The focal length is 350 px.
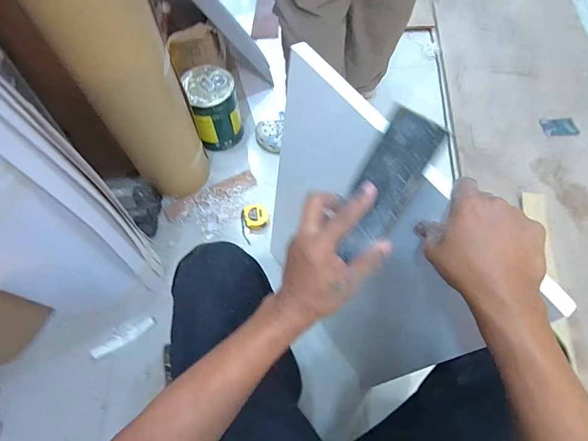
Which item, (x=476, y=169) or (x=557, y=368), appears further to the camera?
(x=476, y=169)

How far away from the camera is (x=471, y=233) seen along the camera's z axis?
11.97 inches

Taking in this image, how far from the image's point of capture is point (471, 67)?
1295mm

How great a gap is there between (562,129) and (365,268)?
119.3 cm

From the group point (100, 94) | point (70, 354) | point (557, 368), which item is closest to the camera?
point (557, 368)

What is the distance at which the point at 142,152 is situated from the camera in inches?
34.56

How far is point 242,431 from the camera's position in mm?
480

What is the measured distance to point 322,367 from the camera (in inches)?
33.60

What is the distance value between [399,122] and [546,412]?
0.887 ft

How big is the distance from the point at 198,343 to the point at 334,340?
48.9 centimetres

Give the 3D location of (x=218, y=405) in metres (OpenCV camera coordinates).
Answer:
(-0.074, 0.183, 0.344)

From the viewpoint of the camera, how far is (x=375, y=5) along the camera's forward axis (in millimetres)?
875

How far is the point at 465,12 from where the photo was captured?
1461mm

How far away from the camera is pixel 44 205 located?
51.4cm

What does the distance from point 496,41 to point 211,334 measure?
1.581 m

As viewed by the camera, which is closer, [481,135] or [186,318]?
[186,318]

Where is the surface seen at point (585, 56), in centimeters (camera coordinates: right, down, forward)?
(109.5, -61.6, 127.1)

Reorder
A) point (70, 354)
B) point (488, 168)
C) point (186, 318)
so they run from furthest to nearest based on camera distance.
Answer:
point (488, 168)
point (70, 354)
point (186, 318)

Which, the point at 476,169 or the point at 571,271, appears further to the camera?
the point at 476,169

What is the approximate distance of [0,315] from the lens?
0.753m

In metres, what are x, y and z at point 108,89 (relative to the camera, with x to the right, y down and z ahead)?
(-0.388, -0.274, 0.734)

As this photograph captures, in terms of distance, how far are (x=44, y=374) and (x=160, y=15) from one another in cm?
102.4

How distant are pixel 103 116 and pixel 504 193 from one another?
1100 mm
